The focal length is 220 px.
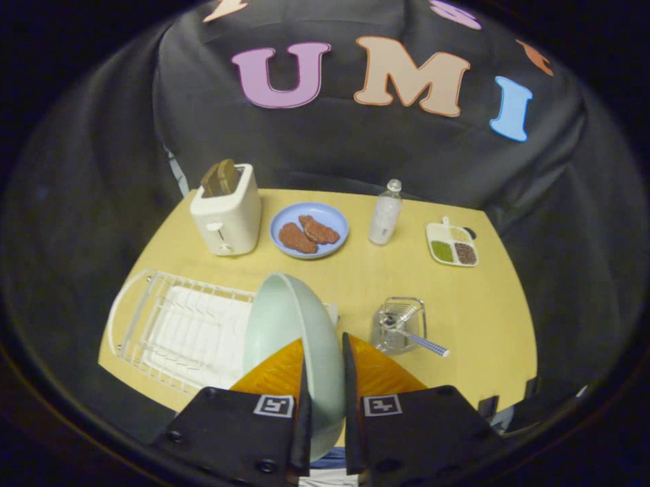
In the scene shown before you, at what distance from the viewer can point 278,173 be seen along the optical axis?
0.825 metres

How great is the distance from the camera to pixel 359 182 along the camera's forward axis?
2.687ft

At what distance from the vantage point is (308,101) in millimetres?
565

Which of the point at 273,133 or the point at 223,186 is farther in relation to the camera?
the point at 273,133

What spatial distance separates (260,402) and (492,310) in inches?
23.37

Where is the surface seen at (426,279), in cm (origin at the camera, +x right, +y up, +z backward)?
(24.5, -9.7, -49.1)

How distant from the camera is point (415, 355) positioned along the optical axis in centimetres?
36.1

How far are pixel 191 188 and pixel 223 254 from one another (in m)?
0.628

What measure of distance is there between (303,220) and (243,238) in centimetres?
17.6

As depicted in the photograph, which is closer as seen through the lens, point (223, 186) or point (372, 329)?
point (372, 329)

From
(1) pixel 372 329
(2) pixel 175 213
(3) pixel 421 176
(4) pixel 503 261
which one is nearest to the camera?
(1) pixel 372 329

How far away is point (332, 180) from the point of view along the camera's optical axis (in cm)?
83.0

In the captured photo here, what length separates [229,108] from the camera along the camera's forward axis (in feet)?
1.887

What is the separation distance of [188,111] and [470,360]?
1201 mm

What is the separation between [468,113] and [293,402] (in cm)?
84.9

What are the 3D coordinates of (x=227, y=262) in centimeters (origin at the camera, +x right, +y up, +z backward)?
(-23.9, -5.2, -50.7)

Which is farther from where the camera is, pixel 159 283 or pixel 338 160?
pixel 338 160

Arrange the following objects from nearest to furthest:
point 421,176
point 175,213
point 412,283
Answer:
point 412,283, point 175,213, point 421,176

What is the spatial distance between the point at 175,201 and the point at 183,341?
2.436ft

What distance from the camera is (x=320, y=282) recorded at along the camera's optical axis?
481 millimetres

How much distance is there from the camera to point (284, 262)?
51.5 centimetres

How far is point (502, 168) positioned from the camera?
1.884ft

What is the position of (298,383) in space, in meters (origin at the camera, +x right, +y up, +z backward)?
(-0.013, -0.072, -0.080)
